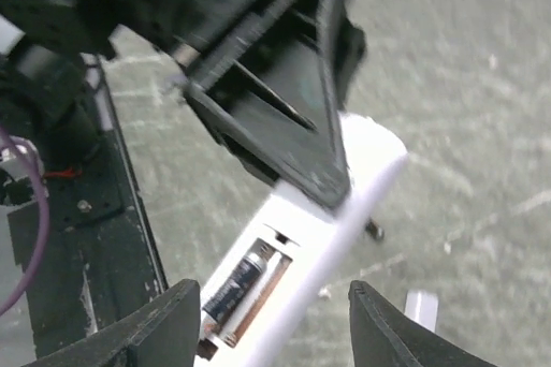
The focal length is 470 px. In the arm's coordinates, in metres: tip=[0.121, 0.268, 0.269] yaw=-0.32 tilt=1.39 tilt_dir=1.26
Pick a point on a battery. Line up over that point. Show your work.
Battery: pixel (222, 304)
Where the gripper would land: (284, 340)
Offset right in the image ≈ -0.025 m
Offset up in the image ≈ 0.014 m
Image right, in the arm's axes = (cos(yaw), sin(yaw)) = (cos(-0.32), sin(-0.32)) = (0.949, -0.315)
Image up, in the arm's axes = (-sin(yaw), cos(yaw)) = (0.315, 0.949)
Move = offset right × image right + offset up × image up = -0.025 × (0.949, -0.315) + 0.014 × (0.315, 0.949) = (-0.019, 0.021) m
Target = tip + move = (0.121, 0.268) + (-0.019, 0.021) = (0.102, 0.289) m
Length of the move = √((-0.019)² + 0.021²) = 0.028 m
Lined up already (within 0.02 m)? 0.028 ≥ 0.02, so no
